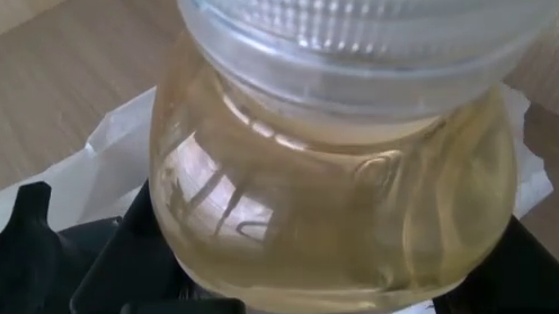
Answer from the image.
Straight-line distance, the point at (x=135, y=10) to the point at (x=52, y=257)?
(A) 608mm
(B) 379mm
(B)
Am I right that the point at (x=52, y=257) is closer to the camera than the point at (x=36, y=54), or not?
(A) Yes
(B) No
(A)
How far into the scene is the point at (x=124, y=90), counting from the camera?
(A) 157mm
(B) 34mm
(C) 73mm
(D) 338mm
(D)
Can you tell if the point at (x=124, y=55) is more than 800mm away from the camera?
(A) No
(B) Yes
(A)
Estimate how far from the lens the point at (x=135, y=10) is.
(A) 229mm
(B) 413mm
(B)
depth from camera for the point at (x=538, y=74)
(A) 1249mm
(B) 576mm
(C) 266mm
(C)
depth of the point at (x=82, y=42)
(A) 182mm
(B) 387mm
(B)
